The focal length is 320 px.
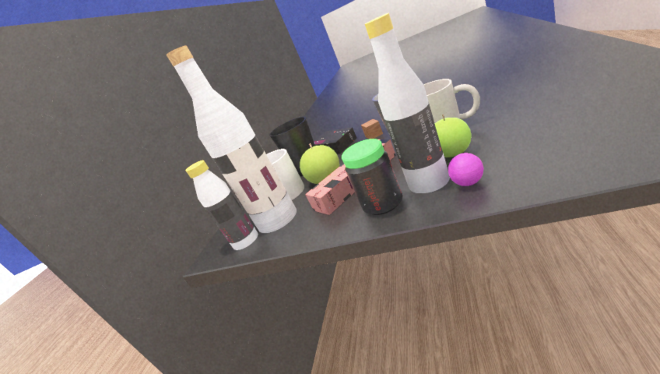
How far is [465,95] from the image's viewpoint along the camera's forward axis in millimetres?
700

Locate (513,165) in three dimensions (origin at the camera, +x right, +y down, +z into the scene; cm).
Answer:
(24.2, -2.8, 42.1)

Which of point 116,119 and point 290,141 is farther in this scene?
point 116,119

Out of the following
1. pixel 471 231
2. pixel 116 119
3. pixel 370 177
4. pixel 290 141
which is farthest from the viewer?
pixel 116 119

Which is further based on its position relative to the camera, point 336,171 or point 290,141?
point 290,141

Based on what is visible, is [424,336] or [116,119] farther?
[424,336]

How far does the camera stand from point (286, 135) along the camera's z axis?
0.633 metres

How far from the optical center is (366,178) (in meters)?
0.416

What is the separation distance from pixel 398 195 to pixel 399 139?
0.077 m

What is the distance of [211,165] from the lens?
39.75 inches

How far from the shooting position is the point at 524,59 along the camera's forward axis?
2.422ft

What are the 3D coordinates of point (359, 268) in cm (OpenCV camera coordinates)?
(14.7, 41.0, 161.1)

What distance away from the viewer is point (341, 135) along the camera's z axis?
0.718 metres

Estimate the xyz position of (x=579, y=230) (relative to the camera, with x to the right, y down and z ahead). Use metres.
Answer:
(0.998, 0.173, 1.277)

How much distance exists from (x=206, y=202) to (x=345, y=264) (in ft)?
4.195

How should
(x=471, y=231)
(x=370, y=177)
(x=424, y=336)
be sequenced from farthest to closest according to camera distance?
(x=424, y=336) → (x=370, y=177) → (x=471, y=231)

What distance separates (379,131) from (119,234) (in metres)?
0.608

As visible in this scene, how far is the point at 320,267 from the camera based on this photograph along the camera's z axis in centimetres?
152.3

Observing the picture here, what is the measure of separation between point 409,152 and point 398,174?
10.6 cm

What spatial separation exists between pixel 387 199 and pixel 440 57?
33.79 inches

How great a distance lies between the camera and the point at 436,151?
1.392ft

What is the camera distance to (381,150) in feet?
1.365

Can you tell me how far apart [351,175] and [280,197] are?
0.153 metres
